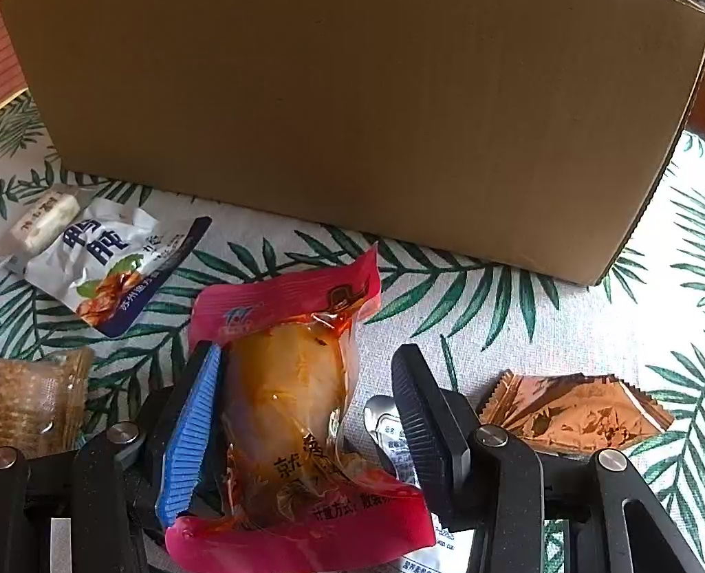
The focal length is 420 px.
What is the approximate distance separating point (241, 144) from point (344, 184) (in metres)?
0.044

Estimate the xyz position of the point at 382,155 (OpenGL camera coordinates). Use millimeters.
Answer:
(11, 46, -143)

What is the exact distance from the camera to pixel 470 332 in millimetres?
151

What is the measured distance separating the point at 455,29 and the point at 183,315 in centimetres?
13.6

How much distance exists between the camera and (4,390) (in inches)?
4.16

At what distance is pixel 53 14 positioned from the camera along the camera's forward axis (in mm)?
120

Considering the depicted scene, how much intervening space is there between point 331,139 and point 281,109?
0.83 inches

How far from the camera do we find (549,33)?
0.091m

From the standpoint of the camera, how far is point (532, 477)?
0.068m

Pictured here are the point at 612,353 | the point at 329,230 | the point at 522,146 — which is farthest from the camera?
the point at 329,230

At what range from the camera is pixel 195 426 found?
0.285ft

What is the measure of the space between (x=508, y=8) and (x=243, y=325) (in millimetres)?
126

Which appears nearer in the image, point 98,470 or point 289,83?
point 98,470

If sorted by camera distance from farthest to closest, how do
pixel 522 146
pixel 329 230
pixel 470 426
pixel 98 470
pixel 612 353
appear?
pixel 329 230
pixel 612 353
pixel 522 146
pixel 470 426
pixel 98 470

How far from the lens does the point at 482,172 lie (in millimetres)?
136

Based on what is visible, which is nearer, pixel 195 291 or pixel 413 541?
pixel 413 541

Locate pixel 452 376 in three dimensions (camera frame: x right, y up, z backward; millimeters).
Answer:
(34, -31, -140)

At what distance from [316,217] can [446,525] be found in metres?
0.136

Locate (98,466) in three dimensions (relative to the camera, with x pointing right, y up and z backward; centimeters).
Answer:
(-4.6, -3.5, -6.3)

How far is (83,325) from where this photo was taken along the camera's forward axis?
14.7cm

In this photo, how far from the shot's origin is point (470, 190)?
144mm

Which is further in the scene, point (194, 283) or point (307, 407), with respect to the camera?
point (194, 283)

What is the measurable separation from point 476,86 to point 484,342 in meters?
0.087
